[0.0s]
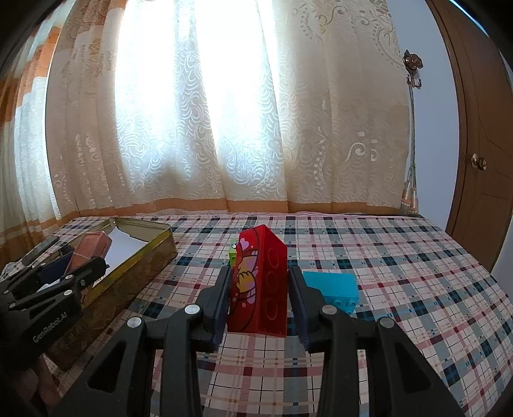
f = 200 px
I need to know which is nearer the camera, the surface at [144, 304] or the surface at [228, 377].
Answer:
the surface at [228, 377]
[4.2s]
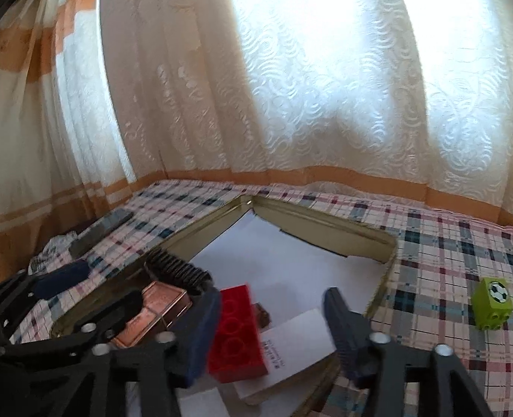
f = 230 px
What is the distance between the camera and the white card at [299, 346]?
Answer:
approximately 5 inches
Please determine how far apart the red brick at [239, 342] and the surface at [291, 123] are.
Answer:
approximately 13 inches
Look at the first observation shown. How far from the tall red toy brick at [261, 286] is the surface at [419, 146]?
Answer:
approximately 24 inches
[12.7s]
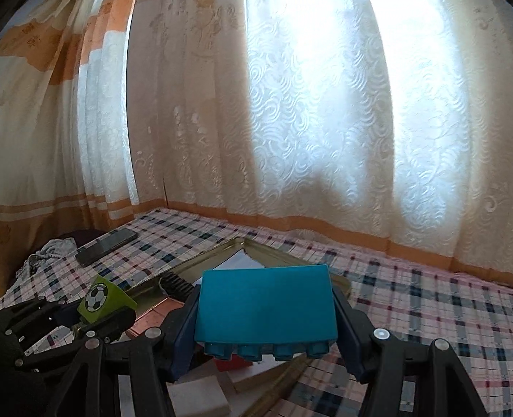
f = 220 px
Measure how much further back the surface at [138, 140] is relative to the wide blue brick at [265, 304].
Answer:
approximately 19 inches
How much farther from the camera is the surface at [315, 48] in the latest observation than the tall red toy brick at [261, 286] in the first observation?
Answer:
8 inches
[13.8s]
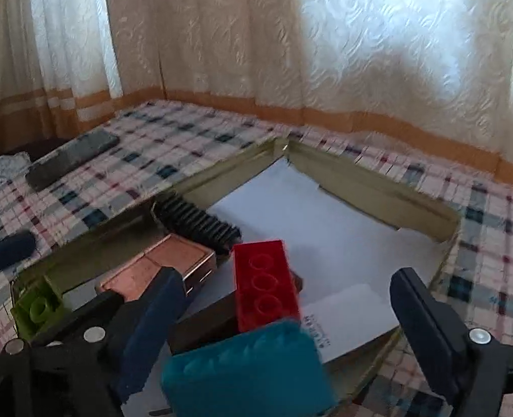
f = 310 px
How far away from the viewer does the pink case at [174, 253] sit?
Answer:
approximately 8 inches
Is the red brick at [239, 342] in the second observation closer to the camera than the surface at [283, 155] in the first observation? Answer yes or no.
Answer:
yes
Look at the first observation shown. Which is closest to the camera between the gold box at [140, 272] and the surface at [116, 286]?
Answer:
the surface at [116, 286]
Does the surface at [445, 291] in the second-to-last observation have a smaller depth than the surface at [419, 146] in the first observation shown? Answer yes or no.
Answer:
yes
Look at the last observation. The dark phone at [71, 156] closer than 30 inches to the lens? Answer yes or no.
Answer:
yes
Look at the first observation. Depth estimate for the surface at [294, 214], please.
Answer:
approximately 17 inches
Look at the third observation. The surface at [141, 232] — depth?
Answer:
approximately 19 inches
